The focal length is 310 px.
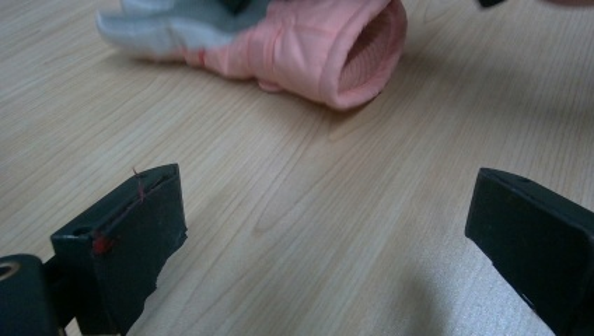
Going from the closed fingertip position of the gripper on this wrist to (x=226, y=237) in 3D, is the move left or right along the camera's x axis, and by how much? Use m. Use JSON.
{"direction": "left", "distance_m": 0.040}

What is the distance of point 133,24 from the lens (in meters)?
0.195

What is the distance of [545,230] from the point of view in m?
0.065

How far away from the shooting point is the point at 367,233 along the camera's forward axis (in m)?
0.124

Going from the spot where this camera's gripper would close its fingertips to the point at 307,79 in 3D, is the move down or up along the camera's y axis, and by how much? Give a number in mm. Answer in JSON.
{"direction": "up", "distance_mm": 50}

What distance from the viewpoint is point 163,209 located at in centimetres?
8.0

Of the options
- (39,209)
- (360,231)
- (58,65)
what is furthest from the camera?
(58,65)

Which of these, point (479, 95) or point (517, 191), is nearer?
point (517, 191)

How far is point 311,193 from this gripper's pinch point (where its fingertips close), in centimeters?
2.5

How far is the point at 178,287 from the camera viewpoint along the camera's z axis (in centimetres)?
11.8

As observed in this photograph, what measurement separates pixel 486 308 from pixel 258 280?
0.267 ft

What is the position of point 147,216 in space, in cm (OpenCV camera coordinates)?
(-3.6, 1.2, 7.3)

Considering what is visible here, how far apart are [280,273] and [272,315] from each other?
0.015 m

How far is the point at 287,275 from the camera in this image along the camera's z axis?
117 mm

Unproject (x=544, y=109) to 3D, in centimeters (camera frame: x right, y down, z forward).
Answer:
(12.6, -3.0, 15.4)

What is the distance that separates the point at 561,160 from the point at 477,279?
7.4 centimetres

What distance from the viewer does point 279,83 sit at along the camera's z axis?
0.547ft

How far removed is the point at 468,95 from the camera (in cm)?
16.5

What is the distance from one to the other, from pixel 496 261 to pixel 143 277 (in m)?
0.090

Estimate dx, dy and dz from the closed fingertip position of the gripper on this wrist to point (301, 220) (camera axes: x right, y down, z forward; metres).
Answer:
(-0.008, 0.015, 0.017)

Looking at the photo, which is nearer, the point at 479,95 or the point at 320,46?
the point at 320,46

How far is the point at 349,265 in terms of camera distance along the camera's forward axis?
0.117m

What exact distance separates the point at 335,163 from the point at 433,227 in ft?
0.168

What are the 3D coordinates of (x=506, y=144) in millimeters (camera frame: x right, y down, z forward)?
(100, -11, 144)

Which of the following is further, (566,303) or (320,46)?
(320,46)

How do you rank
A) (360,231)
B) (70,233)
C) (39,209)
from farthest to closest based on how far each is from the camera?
(39,209) → (360,231) → (70,233)

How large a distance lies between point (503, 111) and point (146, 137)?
0.192m
